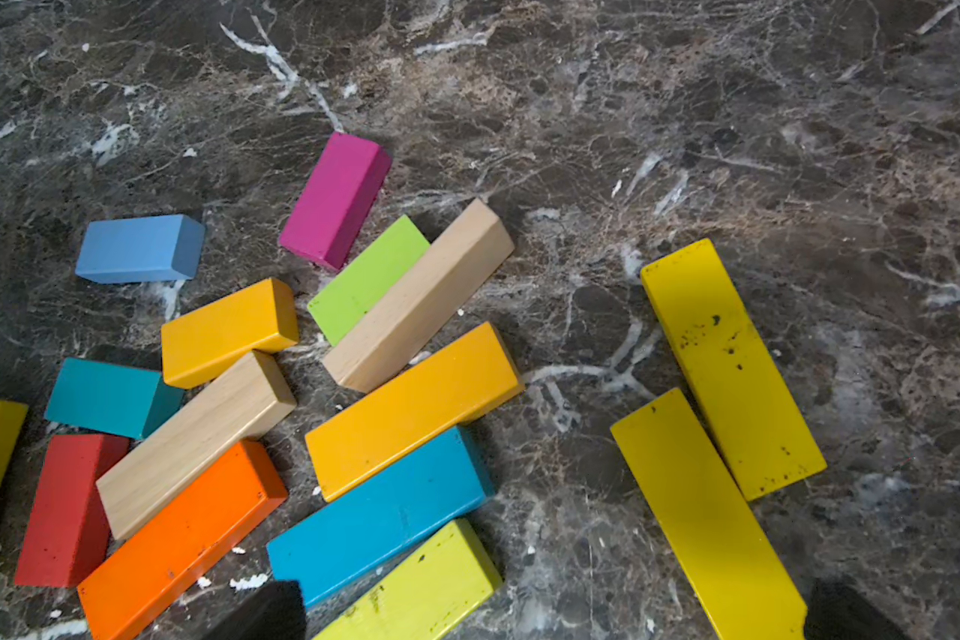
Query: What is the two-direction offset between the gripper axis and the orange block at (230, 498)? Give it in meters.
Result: left by 0.137 meters, down by 0.073 meters
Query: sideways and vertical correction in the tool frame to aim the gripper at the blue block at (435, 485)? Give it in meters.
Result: left by 0.046 meters, down by 0.057 meters
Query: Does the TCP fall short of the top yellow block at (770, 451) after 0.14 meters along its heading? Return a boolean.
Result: false
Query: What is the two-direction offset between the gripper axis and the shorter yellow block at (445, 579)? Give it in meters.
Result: left by 0.040 meters, down by 0.078 meters
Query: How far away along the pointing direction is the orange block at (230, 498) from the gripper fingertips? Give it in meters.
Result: 0.096 meters
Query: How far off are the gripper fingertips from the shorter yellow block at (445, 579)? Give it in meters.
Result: 0.109 meters
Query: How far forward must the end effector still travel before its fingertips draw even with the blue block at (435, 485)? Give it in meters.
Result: 0.087 meters
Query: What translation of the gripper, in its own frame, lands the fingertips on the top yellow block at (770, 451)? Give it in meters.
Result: right by 0.077 meters, down by 0.032 meters, forward by 0.078 meters
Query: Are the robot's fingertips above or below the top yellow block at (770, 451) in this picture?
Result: below
